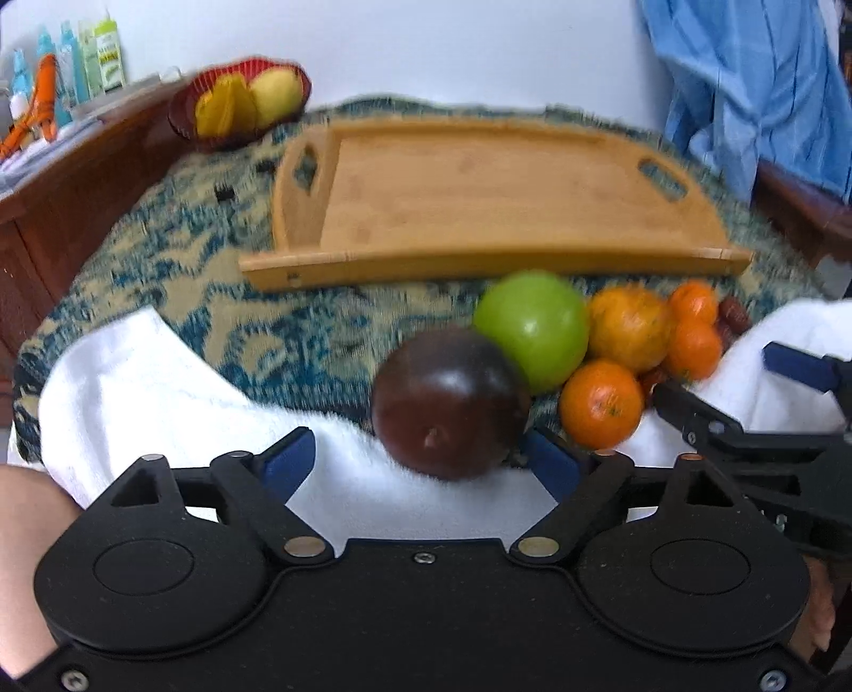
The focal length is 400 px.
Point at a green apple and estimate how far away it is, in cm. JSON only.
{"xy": [533, 328], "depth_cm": 16.5}
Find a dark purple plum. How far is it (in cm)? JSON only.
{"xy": [450, 402], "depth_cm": 13.9}
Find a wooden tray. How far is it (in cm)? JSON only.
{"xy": [480, 181], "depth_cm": 31.6}
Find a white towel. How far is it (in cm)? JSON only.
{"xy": [160, 384], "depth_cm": 18.0}
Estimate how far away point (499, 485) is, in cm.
15.8
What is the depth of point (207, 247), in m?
0.268
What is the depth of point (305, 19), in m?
0.534
